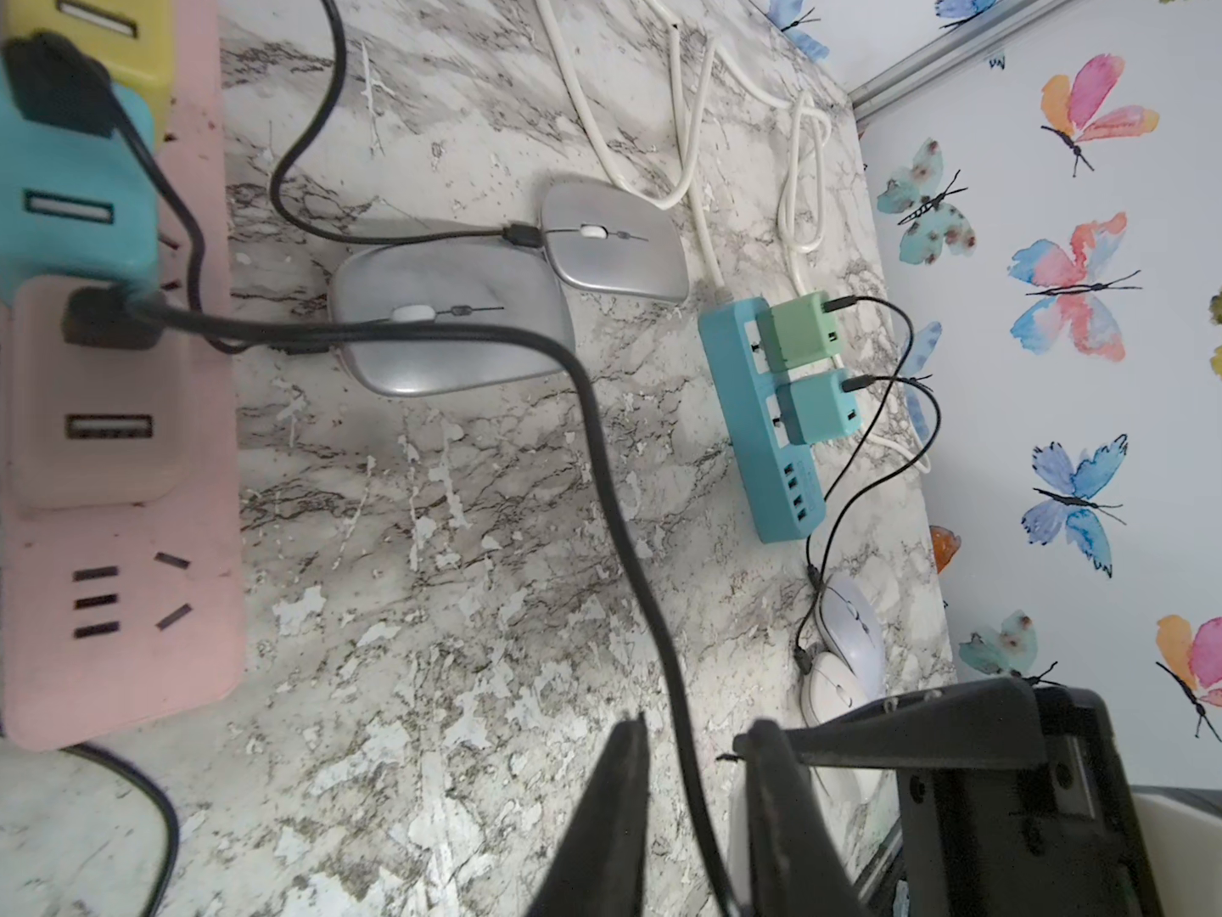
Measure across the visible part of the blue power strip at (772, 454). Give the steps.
Physical size ≈ 15.7 cm
Edges: (729, 304), (797, 539)
Size in the image = √((797 - 729)² + (539 - 304)²) = 245 px
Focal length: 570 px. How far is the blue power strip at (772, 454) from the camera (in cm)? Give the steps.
Distance = focal length × physical size / size in the image = 570 × 15.7 / 245 = 36.5 cm
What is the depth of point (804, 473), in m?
0.413
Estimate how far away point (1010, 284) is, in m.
0.681
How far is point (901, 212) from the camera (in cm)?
76.2
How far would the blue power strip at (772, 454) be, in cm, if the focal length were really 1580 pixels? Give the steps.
Distance = focal length × physical size / size in the image = 1580 × 15.7 / 245 = 101.2 cm
